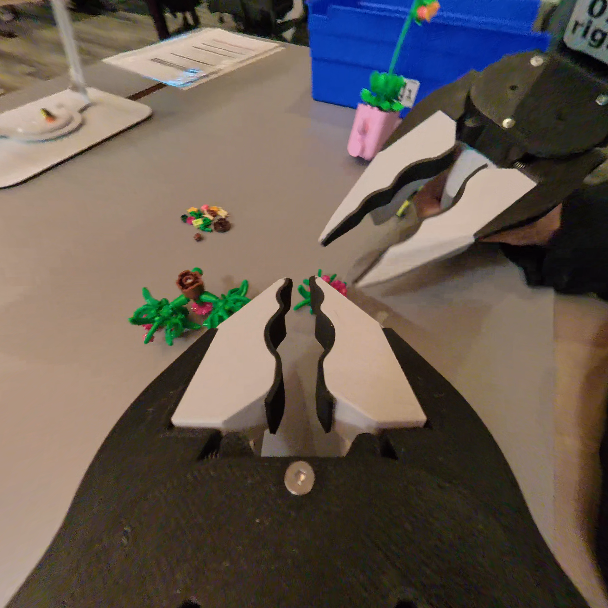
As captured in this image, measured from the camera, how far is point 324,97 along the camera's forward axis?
397 millimetres

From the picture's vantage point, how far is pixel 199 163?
30.7 cm

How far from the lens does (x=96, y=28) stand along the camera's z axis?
9.064 feet

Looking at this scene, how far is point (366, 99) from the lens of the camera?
10.80 inches

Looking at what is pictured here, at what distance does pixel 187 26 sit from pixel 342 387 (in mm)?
3316

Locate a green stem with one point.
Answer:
(398, 49)

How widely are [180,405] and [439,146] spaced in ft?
0.584

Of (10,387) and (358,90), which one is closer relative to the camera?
(10,387)

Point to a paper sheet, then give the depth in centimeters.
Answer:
(197, 56), 49.9 centimeters

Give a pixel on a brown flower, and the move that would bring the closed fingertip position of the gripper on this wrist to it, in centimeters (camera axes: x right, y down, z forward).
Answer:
(190, 284), offset (-7.4, 0.2, 1.3)

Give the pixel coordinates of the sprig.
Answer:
[304,296]

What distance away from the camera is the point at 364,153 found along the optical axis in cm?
29.8

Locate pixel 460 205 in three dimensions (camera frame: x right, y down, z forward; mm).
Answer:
(83, -52, 135)

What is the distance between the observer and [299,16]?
76.48 inches

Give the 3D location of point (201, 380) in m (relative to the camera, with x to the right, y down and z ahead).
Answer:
(-0.030, 0.022, 0.075)

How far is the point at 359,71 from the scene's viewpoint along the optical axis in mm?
352

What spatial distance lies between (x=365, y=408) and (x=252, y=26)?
8.146ft

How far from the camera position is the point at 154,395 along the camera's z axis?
70 mm

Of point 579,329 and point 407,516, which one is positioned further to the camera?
point 579,329

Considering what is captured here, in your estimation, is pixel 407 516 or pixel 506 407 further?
pixel 506 407

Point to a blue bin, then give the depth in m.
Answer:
(427, 59), 0.315 m

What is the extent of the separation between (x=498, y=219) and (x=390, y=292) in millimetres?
94
